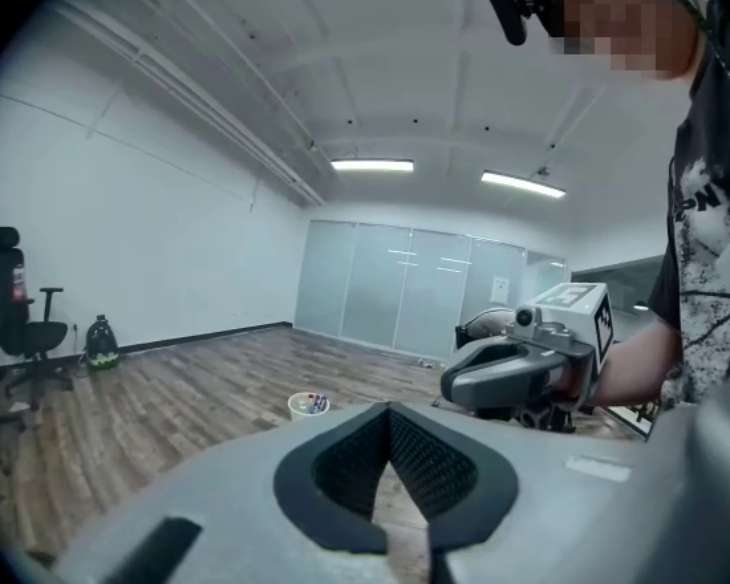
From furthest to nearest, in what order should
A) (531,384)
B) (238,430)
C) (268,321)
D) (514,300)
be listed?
(268,321)
(514,300)
(238,430)
(531,384)

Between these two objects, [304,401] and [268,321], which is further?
[268,321]

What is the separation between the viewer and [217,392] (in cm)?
142.4

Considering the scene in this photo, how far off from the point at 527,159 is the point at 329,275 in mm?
4088

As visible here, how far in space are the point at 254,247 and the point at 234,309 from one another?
43.07 inches

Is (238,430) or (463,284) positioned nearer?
(238,430)

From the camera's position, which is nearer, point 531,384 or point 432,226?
point 531,384

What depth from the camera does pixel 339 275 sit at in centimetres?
400.9

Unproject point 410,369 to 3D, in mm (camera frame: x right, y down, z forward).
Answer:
(691, 1186, 2870)

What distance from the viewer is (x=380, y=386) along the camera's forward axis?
7.101ft

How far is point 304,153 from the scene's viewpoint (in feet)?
11.340

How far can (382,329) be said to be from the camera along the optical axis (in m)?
3.747

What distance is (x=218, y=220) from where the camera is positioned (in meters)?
2.494

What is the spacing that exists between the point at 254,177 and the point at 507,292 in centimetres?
484.3

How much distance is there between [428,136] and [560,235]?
3.149 meters

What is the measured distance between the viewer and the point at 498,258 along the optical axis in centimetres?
324.9

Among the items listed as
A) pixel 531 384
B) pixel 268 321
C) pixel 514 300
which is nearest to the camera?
pixel 531 384

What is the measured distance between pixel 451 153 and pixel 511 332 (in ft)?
12.762

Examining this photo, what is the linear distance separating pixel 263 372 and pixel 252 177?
299.3 cm

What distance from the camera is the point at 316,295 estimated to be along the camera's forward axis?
4120 millimetres

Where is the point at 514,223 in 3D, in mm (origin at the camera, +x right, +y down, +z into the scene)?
(2797, -1353, 3161)

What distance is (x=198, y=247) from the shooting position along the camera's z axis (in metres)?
2.274

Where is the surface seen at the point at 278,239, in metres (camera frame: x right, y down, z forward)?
(-1.701, -1.034, 3.775)
